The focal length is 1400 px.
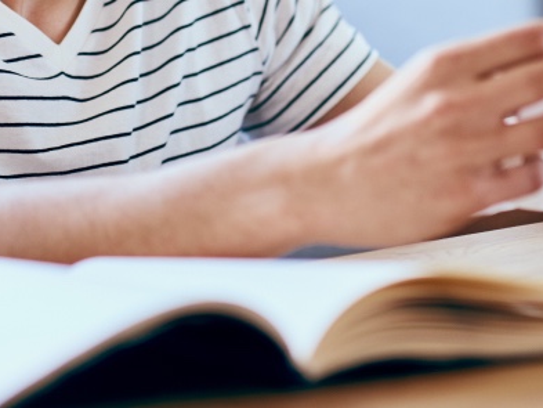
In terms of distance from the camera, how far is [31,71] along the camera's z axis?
1.10 metres

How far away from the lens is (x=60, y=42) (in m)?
1.12

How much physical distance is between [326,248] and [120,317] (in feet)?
3.22

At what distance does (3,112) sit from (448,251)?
39 centimetres

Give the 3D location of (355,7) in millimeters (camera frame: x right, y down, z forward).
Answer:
(183, -426, 3028)

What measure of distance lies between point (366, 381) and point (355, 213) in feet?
0.28

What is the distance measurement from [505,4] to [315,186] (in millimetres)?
2515

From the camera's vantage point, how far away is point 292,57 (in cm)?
132

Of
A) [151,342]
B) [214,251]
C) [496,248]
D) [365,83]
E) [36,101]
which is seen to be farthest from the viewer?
[365,83]

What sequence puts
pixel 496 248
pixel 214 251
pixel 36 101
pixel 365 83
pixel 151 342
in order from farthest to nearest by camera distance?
1. pixel 365 83
2. pixel 36 101
3. pixel 496 248
4. pixel 214 251
5. pixel 151 342

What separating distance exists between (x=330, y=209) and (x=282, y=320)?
2.8 inches

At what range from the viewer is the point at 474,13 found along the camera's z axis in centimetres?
303

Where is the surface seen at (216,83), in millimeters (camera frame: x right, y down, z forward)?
(-49, -107, 1245)

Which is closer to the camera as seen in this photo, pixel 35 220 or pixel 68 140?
pixel 35 220

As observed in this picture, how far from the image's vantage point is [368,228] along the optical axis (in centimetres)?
59

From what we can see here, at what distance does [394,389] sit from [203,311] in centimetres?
8

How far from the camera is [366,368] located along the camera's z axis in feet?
1.73

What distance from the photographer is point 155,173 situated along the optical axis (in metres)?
0.65

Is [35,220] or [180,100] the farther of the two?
[180,100]

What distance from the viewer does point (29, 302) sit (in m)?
0.55

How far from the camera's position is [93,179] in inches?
27.1

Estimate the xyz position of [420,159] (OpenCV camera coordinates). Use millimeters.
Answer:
(61, -18, 570)

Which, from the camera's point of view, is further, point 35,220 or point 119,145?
point 119,145
